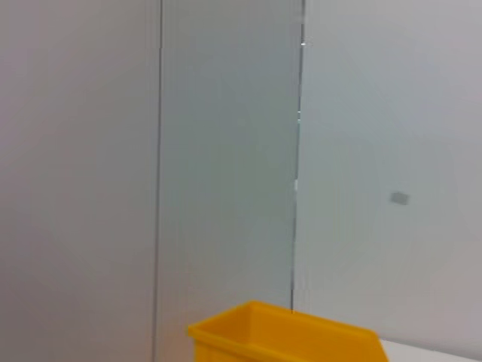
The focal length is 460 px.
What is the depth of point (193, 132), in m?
0.638
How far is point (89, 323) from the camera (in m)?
0.509
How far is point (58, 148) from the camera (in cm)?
46.5
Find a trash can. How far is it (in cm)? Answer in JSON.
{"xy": [286, 335], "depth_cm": 62.3}
